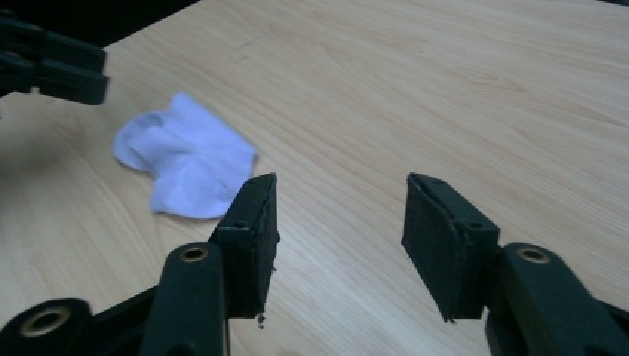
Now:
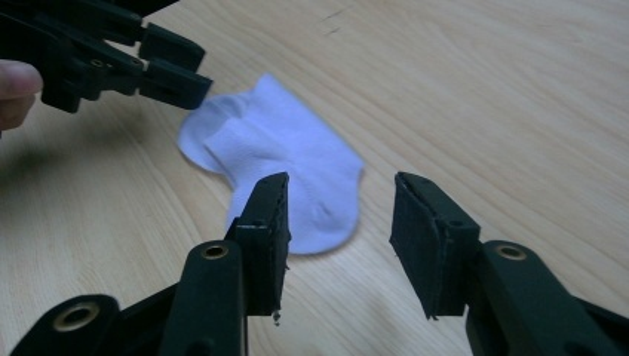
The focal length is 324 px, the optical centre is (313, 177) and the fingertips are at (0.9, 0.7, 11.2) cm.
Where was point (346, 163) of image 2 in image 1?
[242, 152]
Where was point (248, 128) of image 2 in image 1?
[165, 132]
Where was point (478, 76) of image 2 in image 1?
[349, 82]
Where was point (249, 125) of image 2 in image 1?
[167, 131]
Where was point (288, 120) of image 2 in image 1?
[198, 125]
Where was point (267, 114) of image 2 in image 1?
[181, 122]
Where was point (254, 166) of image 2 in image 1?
[171, 160]
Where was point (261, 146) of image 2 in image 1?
[176, 144]
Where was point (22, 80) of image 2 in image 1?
out of view
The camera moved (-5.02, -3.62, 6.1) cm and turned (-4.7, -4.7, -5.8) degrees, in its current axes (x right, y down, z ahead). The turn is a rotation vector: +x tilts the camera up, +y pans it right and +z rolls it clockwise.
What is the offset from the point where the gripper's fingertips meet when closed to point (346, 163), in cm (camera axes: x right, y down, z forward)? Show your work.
In image 1: (242, 152)
Lens distortion: small
Corrected for the turn = (242, 152) rotated by (4.7, 4.7, 5.8) degrees = (273, 120)
Disparity in x = 273 - 346 = -73 px
Pixels from centre = 273 - 313 = -40 px
Depth = (focal length · move right - pixels from centre · move ahead) / disparity = (324 · (-5.02) - (-40) · 6.1) / (-73) = (-1626.48 - (-244)) / (-73) = -1382.48 / (-73) = 18.9 cm
Right of the camera = (x - centre x) · depth / focal length = (346 - 313) · 18.9 / 324 = 1.9 cm
Down from the camera = (y - centre y) · depth / focal length = (163 - 177) · 18.9 / 324 = -0.8 cm
From the fingertips = (right, down, depth) - fingertips = (1.9, -0.8, 18.9) - (0.9, 0.7, 11.2) = (1.0, -1.5, 7.7) cm
Between the fingers? no
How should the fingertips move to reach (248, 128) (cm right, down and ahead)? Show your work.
In image 1: (165, 132)
Lens distortion: small
Corrected for the turn = (165, 132) rotated by (4.7, 4.7, 5.8) degrees = (200, 93)
Disparity in x = 200 - 248 = -48 px
Pixels from centre = 200 - 313 = -113 px
Depth = (focal length · move right - pixels from centre · move ahead) / disparity = (324 · (-5.02) - (-113) · 6.1) / (-48) = (-1626.48 - (-689.3)) / (-48) = -937.18 / (-48) = 19.5 cm
Right of the camera = (x - centre x) · depth / focal length = (248 - 313) · 19.5 / 324 = -3.9 cm
Down from the camera = (y - centre y) · depth / focal length = (128 - 177) · 19.5 / 324 = -2.9 cm
From the fingertips = (right, down, depth) - fingertips = (-3.9, -2.9, 19.5) - (0.9, 0.7, 11.2) = (-4.8, -3.6, 8.3) cm
Between the fingers? no
